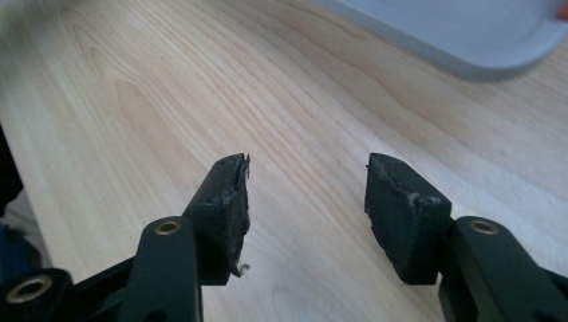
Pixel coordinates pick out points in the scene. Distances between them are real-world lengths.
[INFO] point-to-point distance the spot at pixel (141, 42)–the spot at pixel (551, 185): 27.4 centimetres
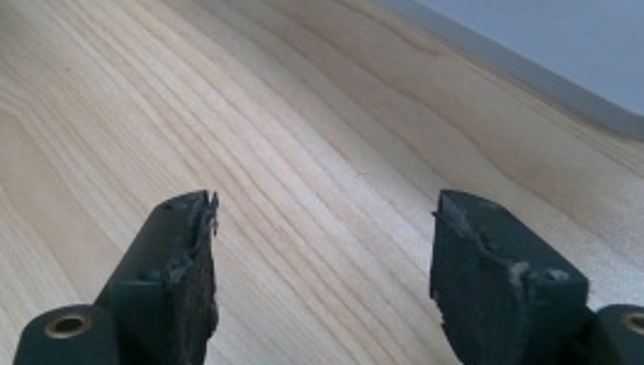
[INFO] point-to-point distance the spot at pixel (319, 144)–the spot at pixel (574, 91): 7.2 centimetres
